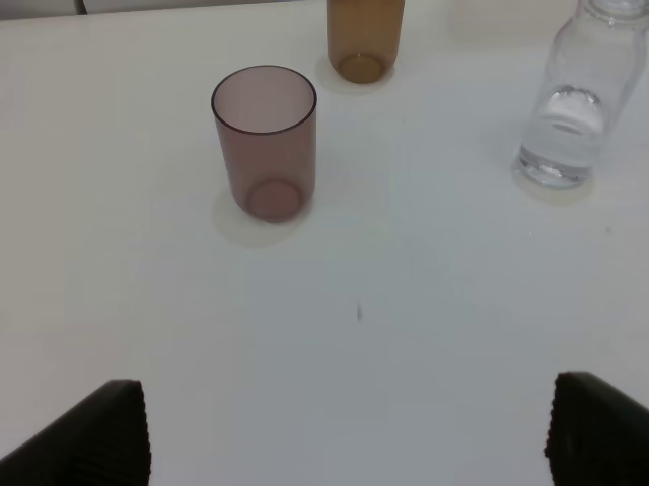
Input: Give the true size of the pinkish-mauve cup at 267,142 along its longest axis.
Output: 10.5 cm
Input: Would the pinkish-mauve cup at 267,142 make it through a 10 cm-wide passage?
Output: Yep
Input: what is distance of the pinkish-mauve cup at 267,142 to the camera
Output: 37.6 cm
